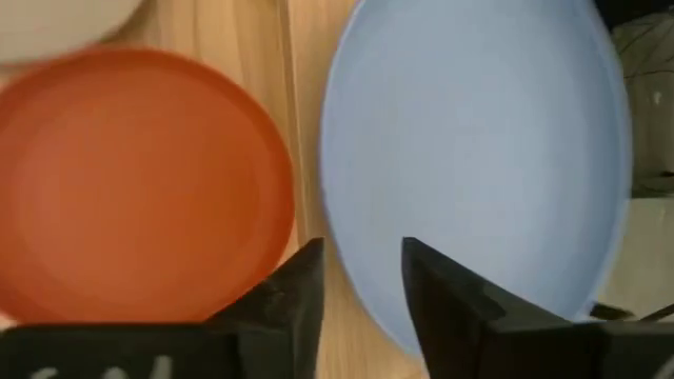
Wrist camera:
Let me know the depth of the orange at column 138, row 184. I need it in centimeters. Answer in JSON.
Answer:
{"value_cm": 23.8}
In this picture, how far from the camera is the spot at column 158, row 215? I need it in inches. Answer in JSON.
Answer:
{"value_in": 9.5}
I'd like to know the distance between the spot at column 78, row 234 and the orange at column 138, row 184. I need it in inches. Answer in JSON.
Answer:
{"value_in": 1.9}
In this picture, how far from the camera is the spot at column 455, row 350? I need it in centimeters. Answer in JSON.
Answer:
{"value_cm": 6.9}
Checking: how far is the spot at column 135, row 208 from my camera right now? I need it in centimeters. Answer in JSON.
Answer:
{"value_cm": 23.6}
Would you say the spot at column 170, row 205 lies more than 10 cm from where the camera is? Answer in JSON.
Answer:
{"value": true}
